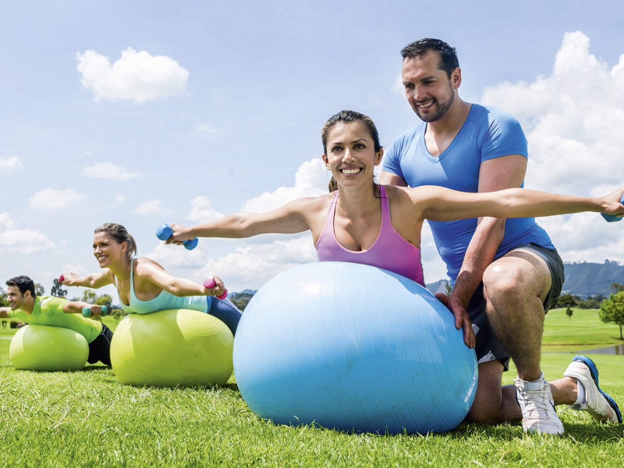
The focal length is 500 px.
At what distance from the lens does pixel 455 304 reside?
11.5 feet

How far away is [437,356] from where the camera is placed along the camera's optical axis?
312cm

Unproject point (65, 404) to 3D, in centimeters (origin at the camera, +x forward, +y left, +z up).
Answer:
(420, 208, -143)

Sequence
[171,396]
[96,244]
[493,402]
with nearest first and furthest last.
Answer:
[493,402]
[171,396]
[96,244]

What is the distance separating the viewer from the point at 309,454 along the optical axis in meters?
2.59

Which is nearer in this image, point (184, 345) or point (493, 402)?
point (493, 402)

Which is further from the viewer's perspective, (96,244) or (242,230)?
(96,244)

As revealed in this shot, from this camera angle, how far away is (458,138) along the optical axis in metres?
4.14

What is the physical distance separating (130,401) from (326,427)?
2.18m

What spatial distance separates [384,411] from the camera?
310cm

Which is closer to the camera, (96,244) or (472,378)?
(472,378)

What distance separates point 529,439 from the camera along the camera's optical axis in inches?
118

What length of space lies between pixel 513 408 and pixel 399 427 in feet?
3.77

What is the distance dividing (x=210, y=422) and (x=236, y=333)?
627 millimetres

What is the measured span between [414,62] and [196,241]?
2.37 metres

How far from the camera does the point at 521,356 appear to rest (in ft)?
11.1

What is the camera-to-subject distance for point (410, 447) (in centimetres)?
283

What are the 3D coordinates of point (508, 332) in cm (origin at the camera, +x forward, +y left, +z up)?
(336, -132, -67)

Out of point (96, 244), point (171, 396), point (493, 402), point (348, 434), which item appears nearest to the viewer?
point (348, 434)

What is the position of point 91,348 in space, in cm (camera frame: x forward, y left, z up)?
(962, 425, -221)

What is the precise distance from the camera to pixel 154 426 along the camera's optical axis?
3357 millimetres

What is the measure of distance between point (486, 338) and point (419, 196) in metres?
1.31

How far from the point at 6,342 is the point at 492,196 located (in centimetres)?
2100
